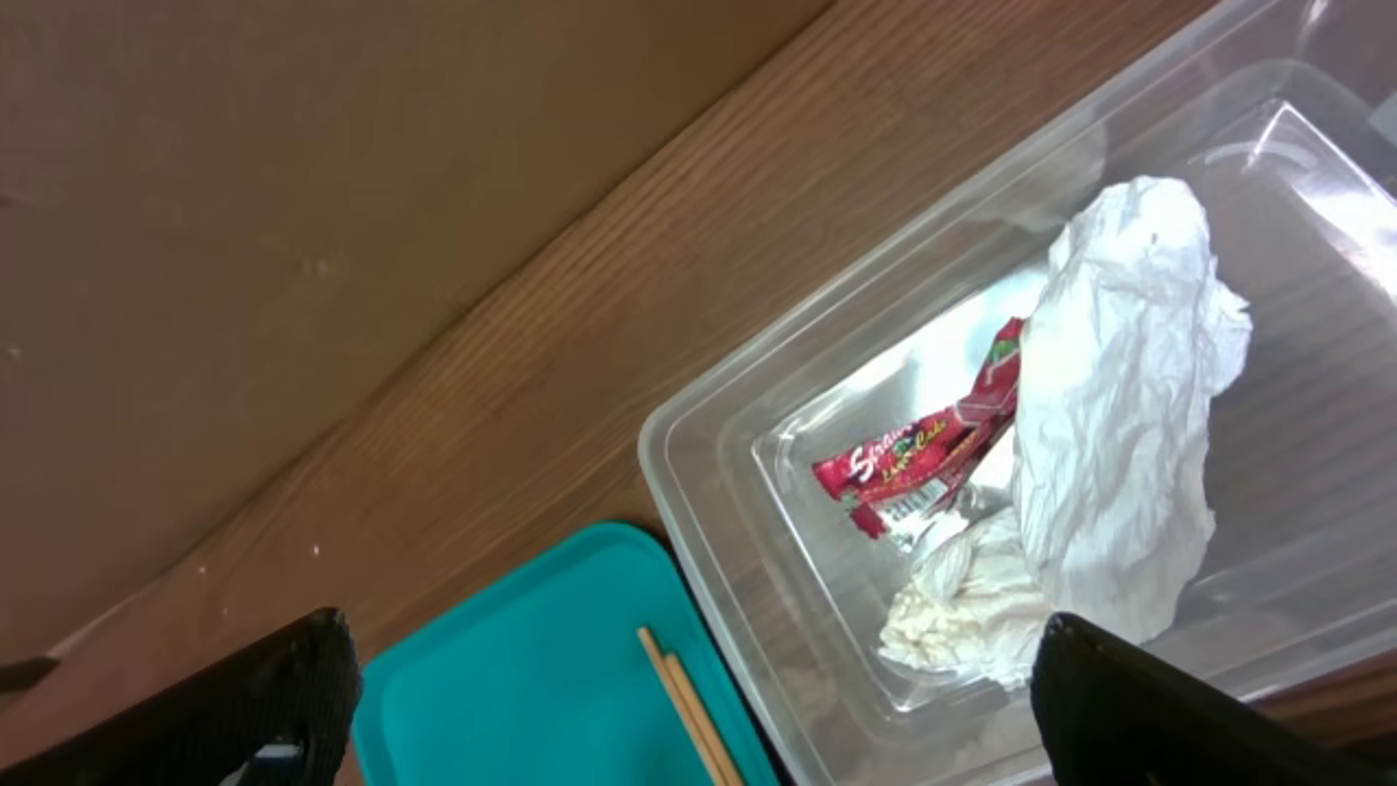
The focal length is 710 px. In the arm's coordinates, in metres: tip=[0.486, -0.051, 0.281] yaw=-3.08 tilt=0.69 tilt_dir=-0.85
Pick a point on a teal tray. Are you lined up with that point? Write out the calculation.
Teal tray: at (516, 697)
Spot straight below the gripper: (950, 513)
Error right in the image ~ -0.277 m
Error up in the image ~ -0.131 m
Image right, in the arm's axes = (cos(yaw), sin(yaw)) = (cos(-3.08), sin(-3.08)) = (-0.998, -0.062)
Image up, in the arm's axes = (-sin(yaw), cos(yaw)) = (0.062, -0.998)
Move = error right * image right + error up * image up = -0.277 * (-0.998, -0.062) + (-0.131) * (0.062, -0.998) = (0.268, 0.148) m
New position = tip + move = (0.486, -0.051) + (0.268, 0.148) = (0.754, 0.097) m
Length of the move = sqrt(0.268**2 + 0.148**2) = 0.306 m
Lined up (within 0.02 m)? 0.306 >= 0.02, so no
